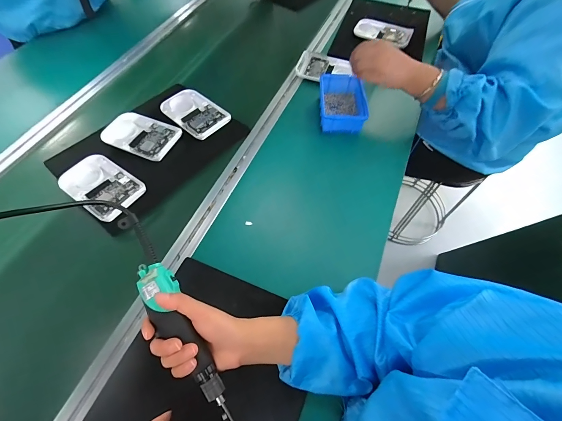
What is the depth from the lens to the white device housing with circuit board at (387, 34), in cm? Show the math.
Edge pixels: (354, 26), (410, 39)
Actual size across the line of sight ≈ 15.8 cm
Apparent size = √((410 − 354)² + (39 − 26)²) = 57 px
Focal length ≈ 280 px
Distance from the camera = focal length × actual size ÷ apparent size = 280 × 15.8 ÷ 57 = 77.6 cm
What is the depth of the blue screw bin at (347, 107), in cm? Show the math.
Edge pixels: (344, 74), (344, 132)
Actual size across the line of sight ≈ 13.2 cm
Apparent size = 132 − 74 = 58 px
Distance from the camera = focal length × actual size ÷ apparent size = 280 × 13.2 ÷ 58 = 63.7 cm
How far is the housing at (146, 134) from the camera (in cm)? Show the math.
Edge pixels: (107, 125), (172, 147)
Actual size across the line of sight ≈ 14.3 cm
Apparent size = √((172 − 107)² + (147 − 125)²) = 69 px
Distance from the camera = focal length × actual size ÷ apparent size = 280 × 14.3 ÷ 69 = 58.0 cm
